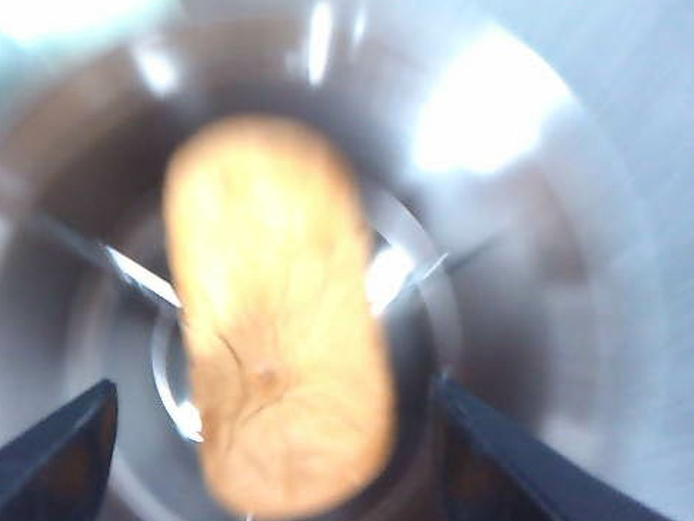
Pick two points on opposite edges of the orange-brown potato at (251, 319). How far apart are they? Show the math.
Actual size ≈ 4.1 cm
Edge pixels: (183, 330), (368, 302)
Size in the image = √((368 − 183)² + (330 − 302)²) = 187 px
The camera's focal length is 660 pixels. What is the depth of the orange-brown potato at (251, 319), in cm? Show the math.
Depth = focal length × actual size / size in the image = 660 × 4.1 / 187 = 14.5 cm
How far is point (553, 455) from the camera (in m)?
0.091
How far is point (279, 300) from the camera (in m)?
0.140
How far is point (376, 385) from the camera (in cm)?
14.0
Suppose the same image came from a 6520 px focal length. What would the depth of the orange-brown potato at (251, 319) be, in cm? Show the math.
Depth = focal length × actual size / size in the image = 6520 × 4.1 / 187 = 143.0 cm
